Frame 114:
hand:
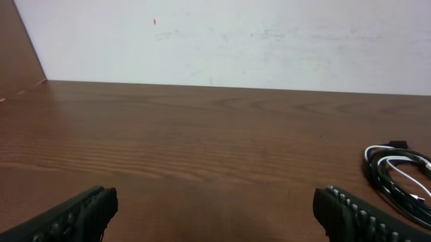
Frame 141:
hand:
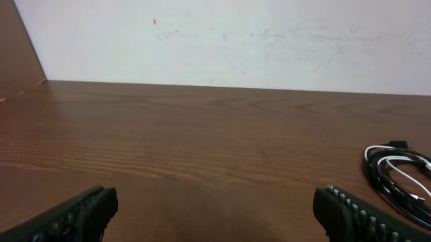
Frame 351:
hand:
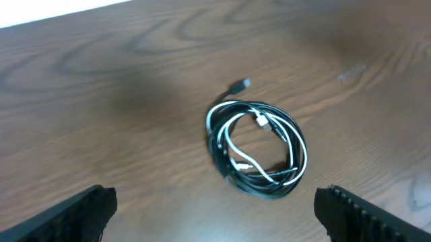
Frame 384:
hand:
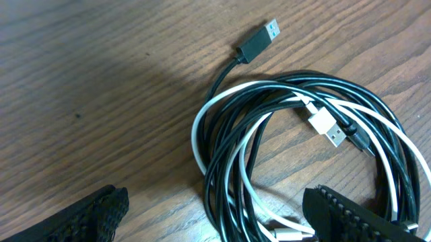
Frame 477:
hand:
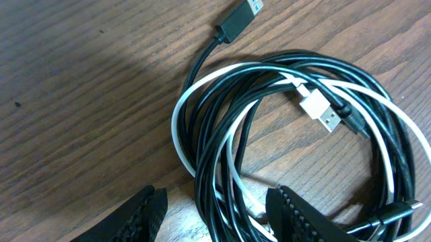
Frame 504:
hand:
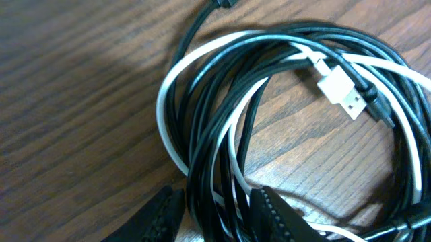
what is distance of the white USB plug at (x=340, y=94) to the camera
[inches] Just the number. 4.2
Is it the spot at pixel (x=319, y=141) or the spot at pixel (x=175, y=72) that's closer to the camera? spot at pixel (x=175, y=72)
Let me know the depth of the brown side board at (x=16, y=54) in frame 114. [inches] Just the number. 22.1
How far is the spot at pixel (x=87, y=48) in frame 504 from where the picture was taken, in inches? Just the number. 4.1
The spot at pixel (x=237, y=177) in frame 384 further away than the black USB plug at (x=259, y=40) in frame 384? Nope
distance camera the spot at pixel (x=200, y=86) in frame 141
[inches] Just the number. 24.5
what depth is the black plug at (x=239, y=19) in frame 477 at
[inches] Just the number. 5.6
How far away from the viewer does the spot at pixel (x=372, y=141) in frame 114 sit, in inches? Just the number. 16.2
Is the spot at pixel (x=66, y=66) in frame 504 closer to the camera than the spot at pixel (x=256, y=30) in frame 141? Yep
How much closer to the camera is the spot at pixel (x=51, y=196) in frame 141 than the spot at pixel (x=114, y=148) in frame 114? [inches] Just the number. 3.5
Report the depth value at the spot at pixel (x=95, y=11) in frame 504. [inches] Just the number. 4.1
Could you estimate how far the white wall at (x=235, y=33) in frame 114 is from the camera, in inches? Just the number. 21.6
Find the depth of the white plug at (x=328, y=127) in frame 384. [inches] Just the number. 5.8
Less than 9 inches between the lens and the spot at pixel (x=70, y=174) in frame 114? Nope
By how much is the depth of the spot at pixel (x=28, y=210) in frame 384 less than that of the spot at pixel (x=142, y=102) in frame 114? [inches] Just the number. 15.7
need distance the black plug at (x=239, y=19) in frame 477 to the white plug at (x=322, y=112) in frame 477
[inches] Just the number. 3.1
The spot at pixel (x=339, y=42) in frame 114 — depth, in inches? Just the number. 21.3
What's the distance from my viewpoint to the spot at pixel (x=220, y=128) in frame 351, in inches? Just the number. 13.2
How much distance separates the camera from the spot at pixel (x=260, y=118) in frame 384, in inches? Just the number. 5.7
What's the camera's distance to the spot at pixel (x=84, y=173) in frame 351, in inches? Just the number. 11.8
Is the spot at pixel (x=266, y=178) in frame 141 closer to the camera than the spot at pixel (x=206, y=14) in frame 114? Yep
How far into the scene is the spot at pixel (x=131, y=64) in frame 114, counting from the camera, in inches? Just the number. 23.9
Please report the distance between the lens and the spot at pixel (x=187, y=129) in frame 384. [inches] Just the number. 6.1
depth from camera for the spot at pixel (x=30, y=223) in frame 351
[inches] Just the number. 2.4
